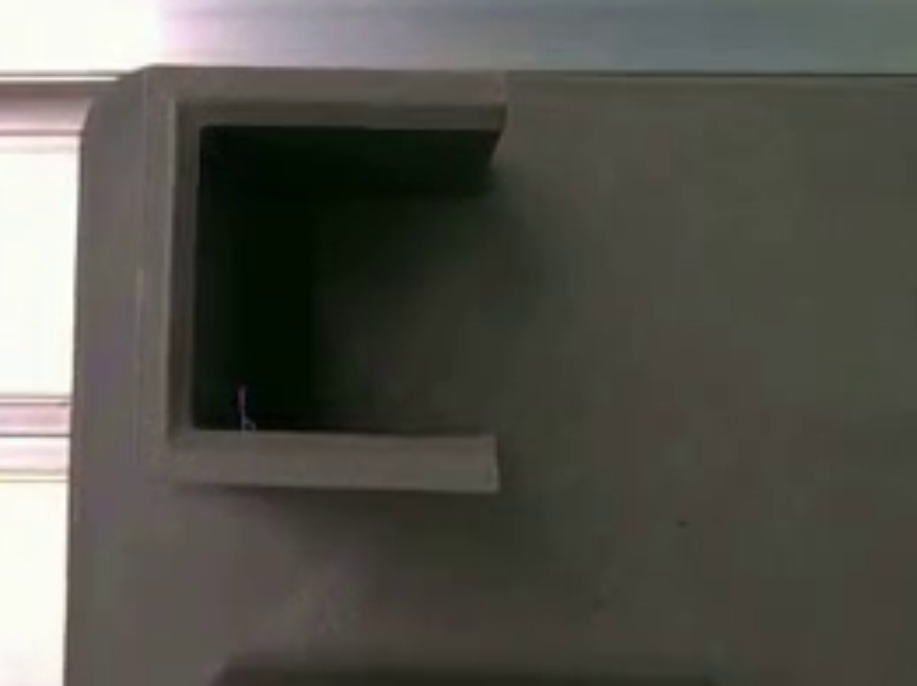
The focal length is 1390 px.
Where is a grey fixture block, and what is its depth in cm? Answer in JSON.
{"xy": [278, 169], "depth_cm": 14.9}
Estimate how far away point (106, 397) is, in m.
0.165
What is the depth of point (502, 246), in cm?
16.4
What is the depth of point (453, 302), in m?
0.164
